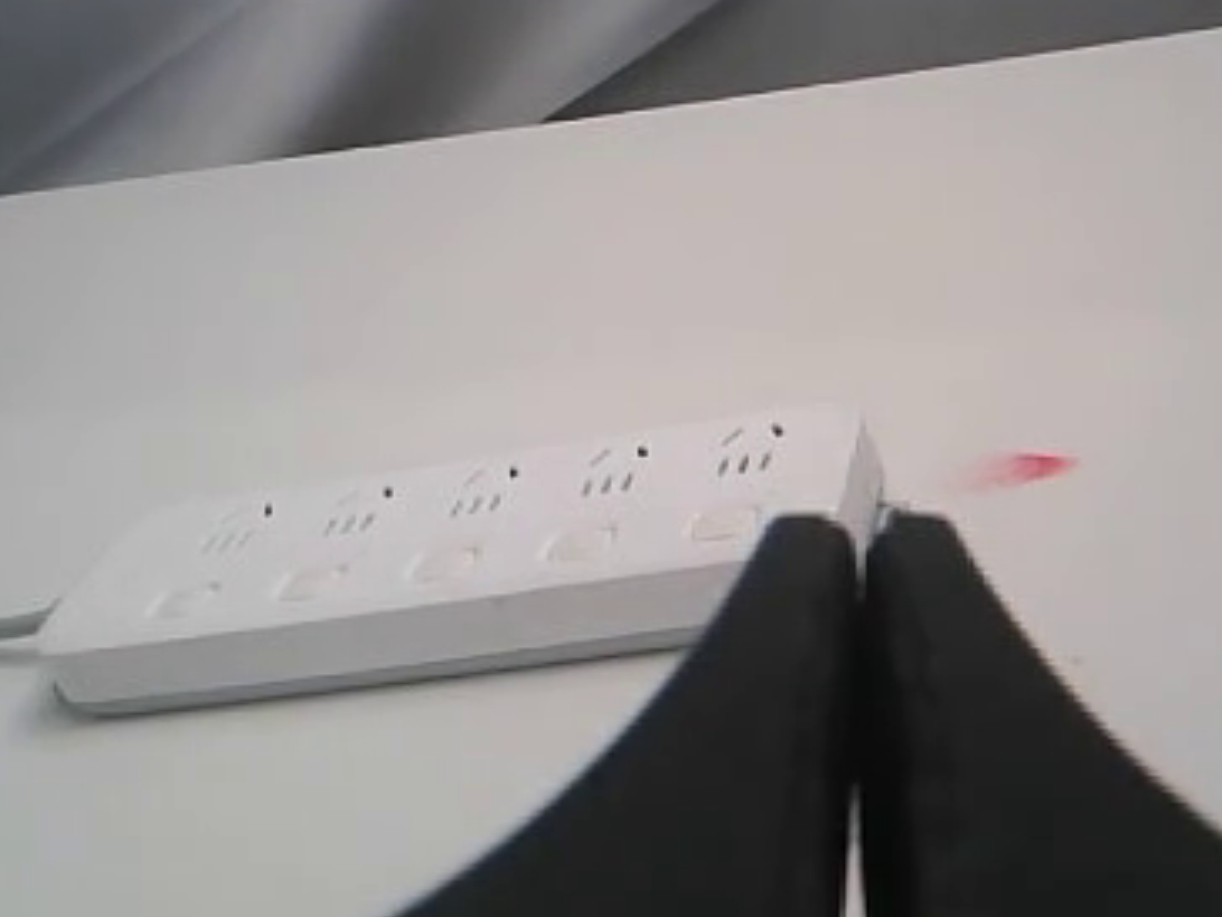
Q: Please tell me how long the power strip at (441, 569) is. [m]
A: Tip to tip, the power strip at (441, 569) measures about 0.247 m.
